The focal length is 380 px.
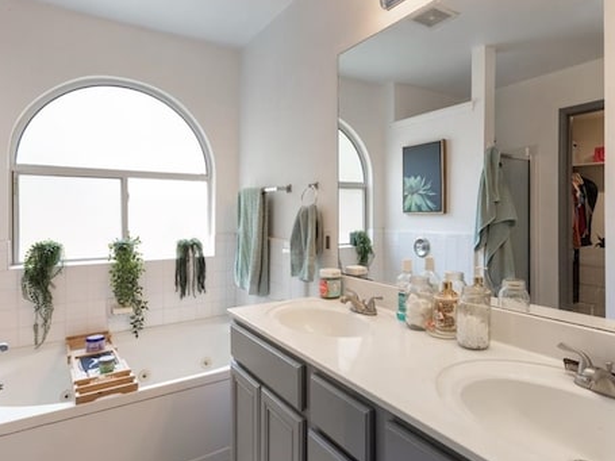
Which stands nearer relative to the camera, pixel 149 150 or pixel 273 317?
pixel 273 317

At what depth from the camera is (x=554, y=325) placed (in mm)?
1043

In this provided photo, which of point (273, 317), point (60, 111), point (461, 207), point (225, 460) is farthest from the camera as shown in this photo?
point (60, 111)

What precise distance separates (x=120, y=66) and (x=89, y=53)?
191 mm

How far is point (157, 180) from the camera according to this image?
2.98 metres

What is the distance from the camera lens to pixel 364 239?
1.87 metres

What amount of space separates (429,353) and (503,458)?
48 cm

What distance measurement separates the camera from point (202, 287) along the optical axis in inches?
119

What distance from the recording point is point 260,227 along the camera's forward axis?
2650 mm

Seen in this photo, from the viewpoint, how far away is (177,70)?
2891 mm

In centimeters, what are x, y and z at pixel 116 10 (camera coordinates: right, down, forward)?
(-124, -146, 251)

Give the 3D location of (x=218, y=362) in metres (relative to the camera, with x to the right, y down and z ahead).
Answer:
(-0.62, 0.93, 2.78)

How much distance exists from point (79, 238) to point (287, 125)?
1.66m

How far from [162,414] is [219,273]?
4.19 feet

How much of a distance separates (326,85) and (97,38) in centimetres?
173

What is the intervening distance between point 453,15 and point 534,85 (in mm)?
467

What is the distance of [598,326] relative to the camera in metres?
0.97

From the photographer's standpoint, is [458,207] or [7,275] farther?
[7,275]

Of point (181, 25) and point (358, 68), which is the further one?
point (181, 25)

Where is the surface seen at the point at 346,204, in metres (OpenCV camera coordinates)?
(0.21, -0.14, 1.96)

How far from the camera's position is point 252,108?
291cm

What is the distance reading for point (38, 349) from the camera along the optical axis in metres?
2.50

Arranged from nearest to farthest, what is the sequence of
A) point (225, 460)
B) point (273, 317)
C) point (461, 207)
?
point (461, 207), point (273, 317), point (225, 460)
